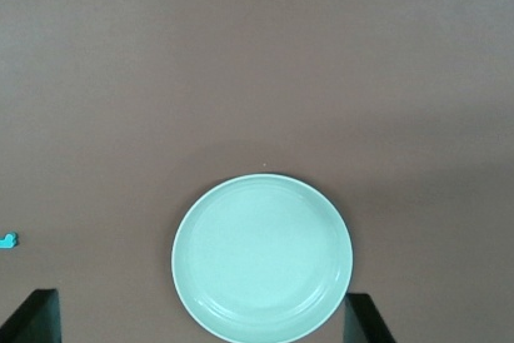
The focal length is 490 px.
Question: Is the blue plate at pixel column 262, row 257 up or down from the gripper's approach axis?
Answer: down

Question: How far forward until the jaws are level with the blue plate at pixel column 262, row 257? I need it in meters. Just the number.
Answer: 0.372

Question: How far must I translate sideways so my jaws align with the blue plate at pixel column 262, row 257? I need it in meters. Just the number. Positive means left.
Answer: -0.041

